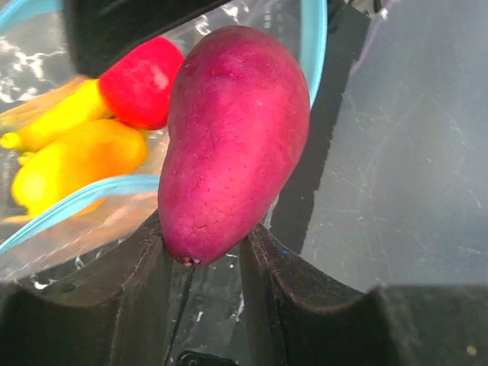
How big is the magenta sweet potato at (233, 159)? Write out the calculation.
True size ≈ 7.5 cm
Endpoints: (220, 256), (251, 28)
Apparent size = sqrt((251 - 220)^2 + (256 - 28)^2) = 230 px
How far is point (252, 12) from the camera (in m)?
0.45
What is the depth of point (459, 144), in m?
0.55
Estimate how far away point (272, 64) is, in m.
0.12
